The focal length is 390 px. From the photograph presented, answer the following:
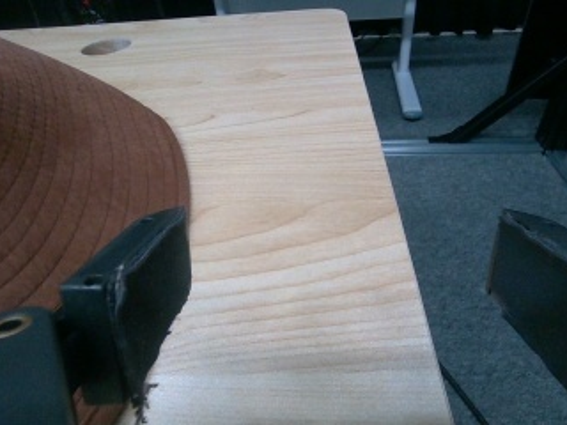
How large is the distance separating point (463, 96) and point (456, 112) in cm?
14.1

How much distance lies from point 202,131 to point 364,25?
194.2 cm

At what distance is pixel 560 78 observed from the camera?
106.0cm

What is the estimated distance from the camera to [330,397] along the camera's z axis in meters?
0.120

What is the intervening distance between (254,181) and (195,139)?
0.063 meters

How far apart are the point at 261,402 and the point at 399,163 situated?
1.153m

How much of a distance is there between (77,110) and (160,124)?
1.98 inches

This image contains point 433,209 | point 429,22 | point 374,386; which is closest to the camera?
point 374,386

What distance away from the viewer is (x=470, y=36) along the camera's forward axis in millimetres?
1965

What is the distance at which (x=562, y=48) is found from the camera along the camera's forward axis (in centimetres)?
104.2

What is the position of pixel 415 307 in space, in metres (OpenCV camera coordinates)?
(0.049, 0.035, 0.140)

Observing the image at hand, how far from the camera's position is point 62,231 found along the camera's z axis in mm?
157

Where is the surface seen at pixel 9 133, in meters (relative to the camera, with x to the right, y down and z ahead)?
(-0.112, -0.032, 0.162)

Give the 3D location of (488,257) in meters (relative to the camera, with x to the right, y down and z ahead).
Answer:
(0.486, 0.107, 0.891)

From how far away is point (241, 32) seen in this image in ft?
1.306

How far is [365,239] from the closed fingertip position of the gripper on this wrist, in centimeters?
6.1

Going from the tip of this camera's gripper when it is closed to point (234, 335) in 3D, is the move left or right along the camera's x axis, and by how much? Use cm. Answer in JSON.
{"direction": "left", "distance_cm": 3.1}

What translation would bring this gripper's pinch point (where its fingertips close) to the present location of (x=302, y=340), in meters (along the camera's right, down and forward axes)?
(-0.007, 0.039, 0.024)

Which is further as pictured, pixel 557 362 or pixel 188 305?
pixel 188 305

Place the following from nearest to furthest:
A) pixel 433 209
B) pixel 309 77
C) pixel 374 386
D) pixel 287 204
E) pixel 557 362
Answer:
pixel 557 362 < pixel 374 386 < pixel 287 204 < pixel 309 77 < pixel 433 209

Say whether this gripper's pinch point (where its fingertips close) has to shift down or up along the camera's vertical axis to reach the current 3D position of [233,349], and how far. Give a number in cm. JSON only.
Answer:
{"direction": "down", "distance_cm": 4.2}

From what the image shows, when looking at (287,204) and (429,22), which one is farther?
(429,22)

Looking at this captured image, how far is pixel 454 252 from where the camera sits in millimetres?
912

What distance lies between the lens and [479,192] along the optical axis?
41.75 inches

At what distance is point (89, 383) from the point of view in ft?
0.223

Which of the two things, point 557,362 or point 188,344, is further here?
point 188,344

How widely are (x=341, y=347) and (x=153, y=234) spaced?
81mm
